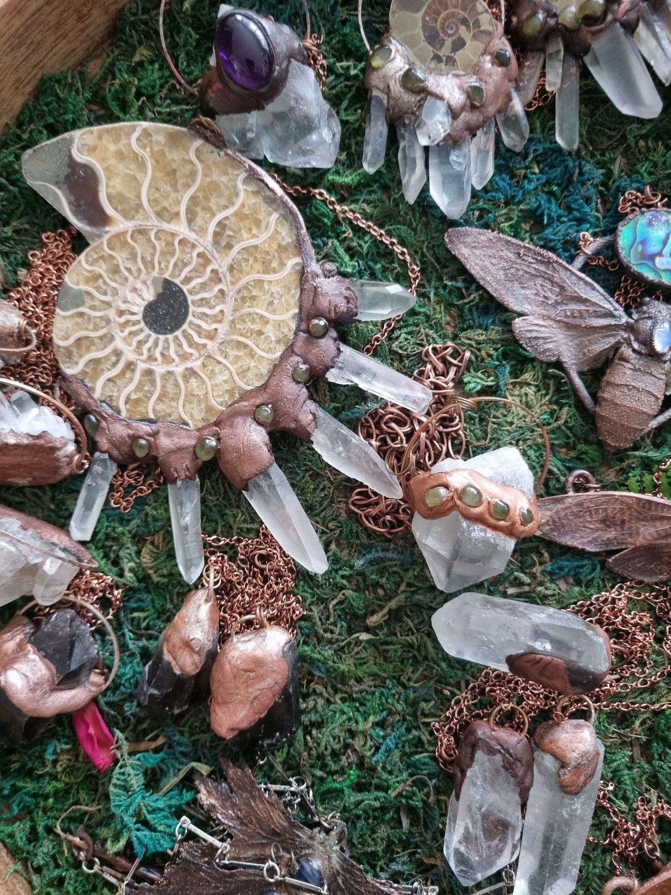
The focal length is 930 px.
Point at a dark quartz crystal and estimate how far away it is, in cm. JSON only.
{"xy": [66, 647], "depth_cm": 24.8}
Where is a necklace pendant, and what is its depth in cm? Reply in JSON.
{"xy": [524, 642], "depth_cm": 24.6}
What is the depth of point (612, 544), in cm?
26.0
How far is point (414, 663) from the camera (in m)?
0.260
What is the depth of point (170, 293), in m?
0.255
